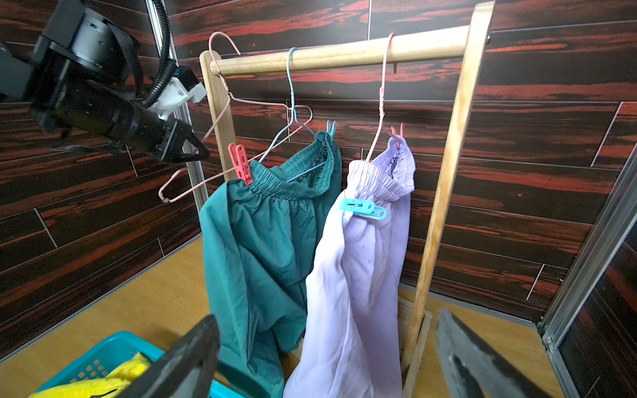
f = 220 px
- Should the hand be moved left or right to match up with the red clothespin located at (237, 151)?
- I'd say left.
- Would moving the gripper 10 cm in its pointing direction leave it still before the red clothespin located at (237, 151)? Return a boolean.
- true
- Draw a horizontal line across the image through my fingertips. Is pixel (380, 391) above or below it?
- In the image, pixel (380, 391) is below the fingertips.
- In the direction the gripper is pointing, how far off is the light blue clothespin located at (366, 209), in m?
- I'd say 0.129 m.
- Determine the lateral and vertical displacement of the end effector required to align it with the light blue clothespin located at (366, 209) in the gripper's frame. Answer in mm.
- You'd move 41 mm to the right and 20 mm down.
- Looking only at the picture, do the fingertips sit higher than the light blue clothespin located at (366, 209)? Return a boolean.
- False.
